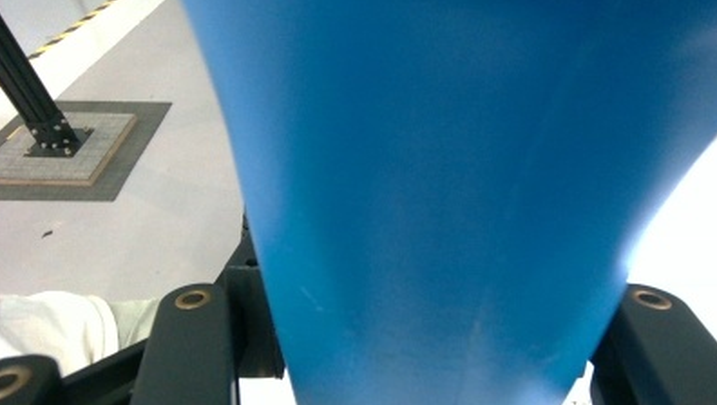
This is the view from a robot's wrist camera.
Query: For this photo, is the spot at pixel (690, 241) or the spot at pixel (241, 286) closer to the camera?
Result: the spot at pixel (241, 286)
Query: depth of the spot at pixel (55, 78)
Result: ~179.9 centimetres
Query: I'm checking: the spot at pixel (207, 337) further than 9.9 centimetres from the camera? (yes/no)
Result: no
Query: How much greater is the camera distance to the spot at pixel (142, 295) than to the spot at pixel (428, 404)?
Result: ~96.6 centimetres
